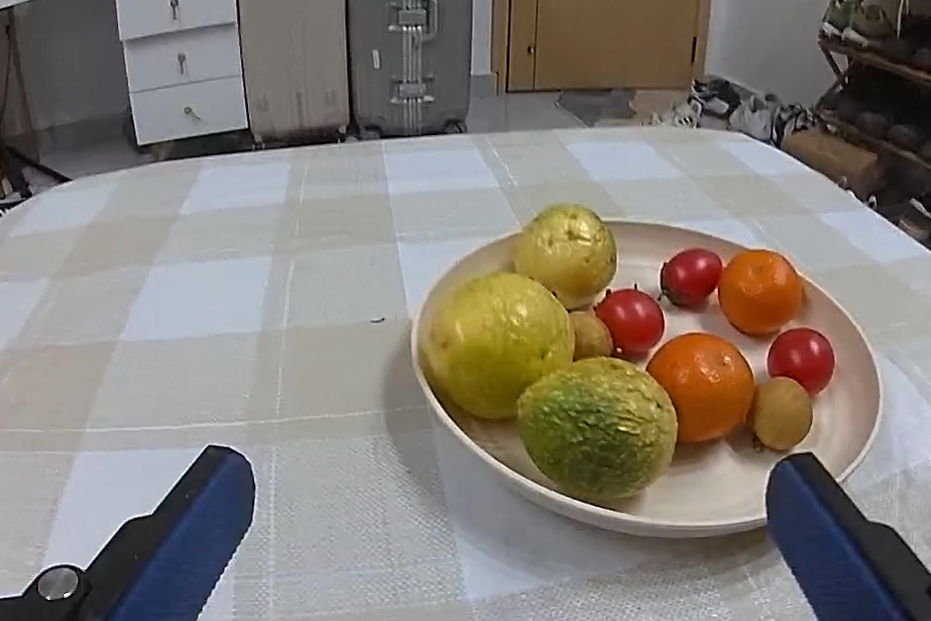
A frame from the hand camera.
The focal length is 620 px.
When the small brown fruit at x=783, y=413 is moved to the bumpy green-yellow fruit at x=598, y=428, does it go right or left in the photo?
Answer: left
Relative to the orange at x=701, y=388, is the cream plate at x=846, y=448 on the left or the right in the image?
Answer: right
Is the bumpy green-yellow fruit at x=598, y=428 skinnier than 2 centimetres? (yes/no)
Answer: no
